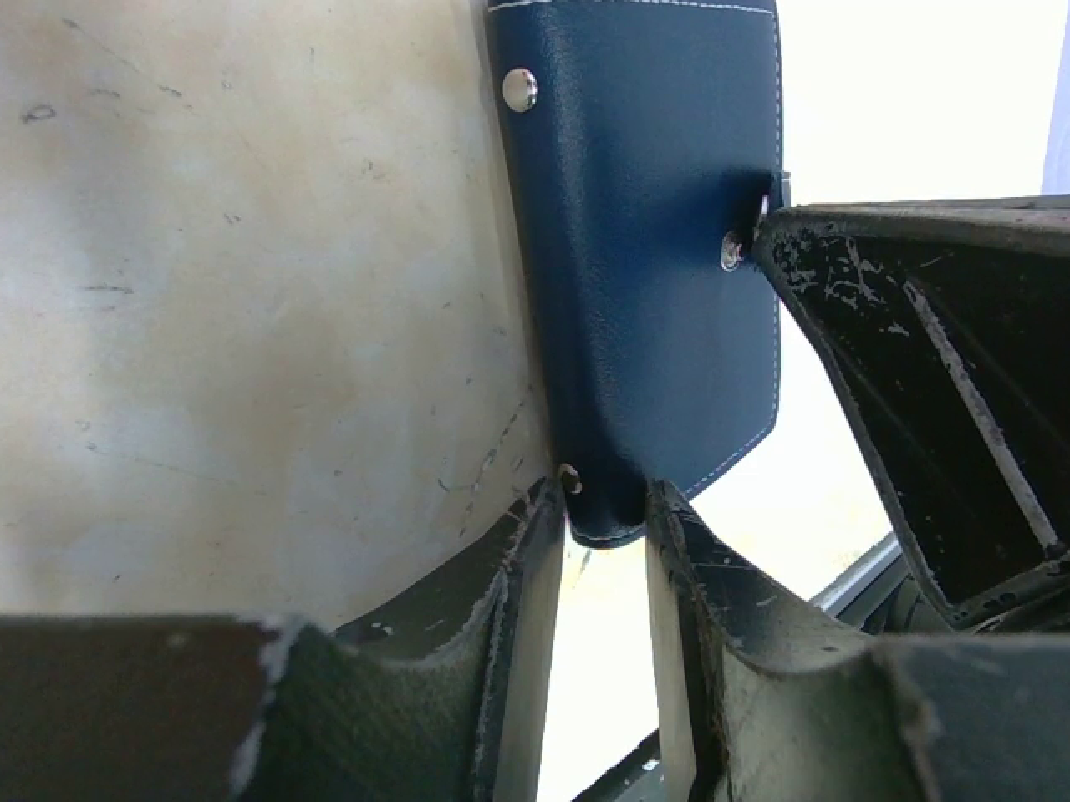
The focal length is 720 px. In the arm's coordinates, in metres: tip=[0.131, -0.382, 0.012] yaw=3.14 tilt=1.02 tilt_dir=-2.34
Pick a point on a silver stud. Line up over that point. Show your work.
Silver stud: pixel (522, 87)
Spot straight below the gripper: (592, 493)
Error right in the image ≈ -0.019 m
Error up in the image ≈ 0.076 m
Image right, in the arm's axes = (cos(yaw), sin(yaw)) = (cos(3.14), sin(3.14)) = (-1.000, 0.002)
Image up, in the arm's axes = (-sin(yaw), cos(yaw)) = (-0.002, -1.000)
Move = error right × image right + error up × image up = -0.019 × (-1.000, 0.002) + 0.076 × (-0.002, -1.000) = (0.019, -0.076) m
Target = tip + move = (0.131, -0.382) + (0.019, -0.076) = (0.150, -0.458) m
Length of the move = √(0.019² + (-0.076)²) = 0.078 m
Already lined up (within 0.02 m)? 0.078 ≥ 0.02, so no
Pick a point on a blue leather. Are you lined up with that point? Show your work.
Blue leather: pixel (644, 141)
Spot straight below the gripper: (592, 493)
Error right in the image ≈ 0.007 m
Error up in the image ≈ 0.069 m
Image right, in the arm's axes = (cos(yaw), sin(yaw)) = (cos(3.14), sin(3.14)) = (-1.000, 0.002)
Image up, in the arm's axes = (-sin(yaw), cos(yaw)) = (-0.002, -1.000)
Move = error right × image right + error up × image up = 0.007 × (-1.000, 0.002) + 0.069 × (-0.002, -1.000) = (-0.007, -0.069) m
Target = tip + move = (0.131, -0.382) + (-0.007, -0.069) = (0.124, -0.451) m
Length of the move = √((-0.007)² + (-0.069)²) = 0.069 m
Lined up (within 0.02 m)? 0.069 ≥ 0.02, so no
